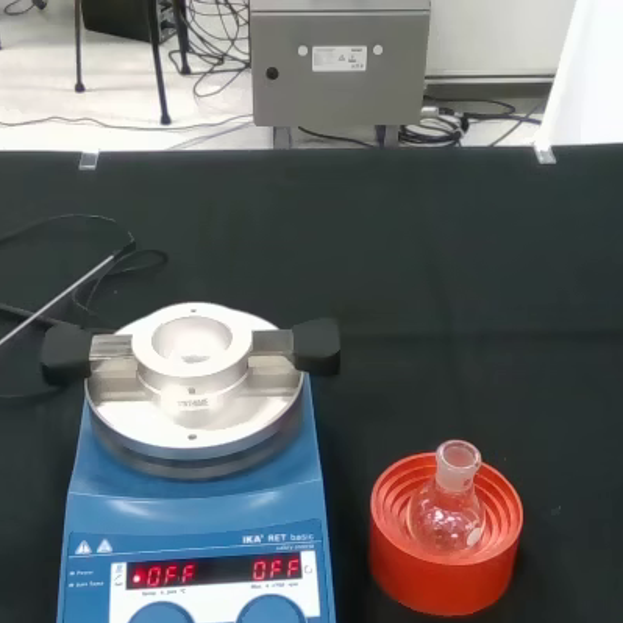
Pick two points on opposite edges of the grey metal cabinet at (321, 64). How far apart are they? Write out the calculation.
Physical span ≈ 42.3 cm
Edge pixels: (253, 64), (425, 64)
Span in the image = 425 − 253 = 172 px
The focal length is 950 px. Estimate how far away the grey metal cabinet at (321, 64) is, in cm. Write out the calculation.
Depth = focal length × physical span ÷ span in the image = 950 × 42.3 ÷ 172 = 233.6 cm
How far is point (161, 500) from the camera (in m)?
0.583
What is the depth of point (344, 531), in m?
0.642
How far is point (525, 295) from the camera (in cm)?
85.1
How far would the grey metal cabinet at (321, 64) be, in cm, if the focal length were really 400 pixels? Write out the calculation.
Depth = focal length × physical span ÷ span in the image = 400 × 42.3 ÷ 172 = 98.4 cm
